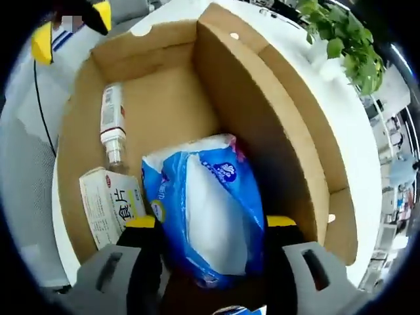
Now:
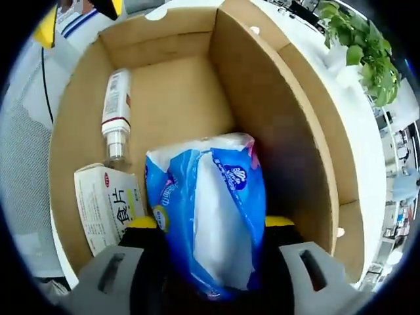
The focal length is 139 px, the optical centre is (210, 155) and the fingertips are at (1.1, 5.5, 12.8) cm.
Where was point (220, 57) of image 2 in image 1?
[202, 66]
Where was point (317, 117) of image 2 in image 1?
[300, 115]
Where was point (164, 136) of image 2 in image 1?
[157, 140]
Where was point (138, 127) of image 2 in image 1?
[133, 134]
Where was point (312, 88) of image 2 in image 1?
[294, 86]
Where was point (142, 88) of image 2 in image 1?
[133, 99]
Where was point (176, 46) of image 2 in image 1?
[162, 58]
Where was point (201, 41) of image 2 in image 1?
[184, 52]
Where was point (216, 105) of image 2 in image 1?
[202, 109]
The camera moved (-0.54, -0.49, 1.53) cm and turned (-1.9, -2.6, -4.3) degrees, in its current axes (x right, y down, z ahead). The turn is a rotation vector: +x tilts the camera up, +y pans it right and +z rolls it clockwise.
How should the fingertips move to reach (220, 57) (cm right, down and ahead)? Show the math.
Match in image 1: (202, 66)
Lens distortion: too large to triangulate
Depth ≈ 14.2 cm
Right of the camera ≈ 1.2 cm
Down from the camera ≈ -12.3 cm
From the fingertips = (right, down, depth) − fingertips = (1.2, -12.3, 14.2) − (1.1, 5.5, 12.8) = (0.1, -17.8, 1.4) cm
Would the fingertips close on that exact spot? no
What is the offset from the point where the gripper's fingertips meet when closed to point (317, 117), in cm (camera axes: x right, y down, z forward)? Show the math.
Match in image 1: (300, 115)
Lens distortion: too large to triangulate
Depth ≈ 15.8 cm
Right of the camera ≈ 16.1 cm
Down from the camera ≈ -5.7 cm
From the fingertips = (right, down, depth) − fingertips = (16.1, -5.7, 15.8) − (1.1, 5.5, 12.8) = (15.0, -11.2, 3.0) cm
Would the fingertips close on that exact spot? no
